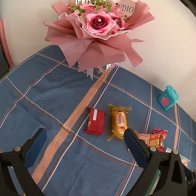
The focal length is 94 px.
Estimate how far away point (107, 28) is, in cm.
16.3
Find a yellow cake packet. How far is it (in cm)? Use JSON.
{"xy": [119, 123], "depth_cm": 22.1}
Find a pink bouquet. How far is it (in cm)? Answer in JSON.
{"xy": [97, 28], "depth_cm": 16.9}
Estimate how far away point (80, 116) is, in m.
0.26
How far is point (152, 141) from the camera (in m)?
0.19
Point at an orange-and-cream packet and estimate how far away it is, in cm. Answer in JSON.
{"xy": [149, 138], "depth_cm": 19.7}
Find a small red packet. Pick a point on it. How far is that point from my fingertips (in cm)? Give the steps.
Where the fingertips would meet: at (84, 126), depth ≈ 13.1 cm
Small red packet: at (95, 121), depth ≈ 23.7 cm
Ahead = object depth - fingertip depth = 23.7 - 13.1 = 10.6 cm
Right of the fingertips ≈ 2.8 cm
Down from the fingertips ≈ 1.5 cm
Straight-line distance = √(ahead² + right² + down²) = √(10.6² + 2.8² + 1.5²) = 11.1 cm
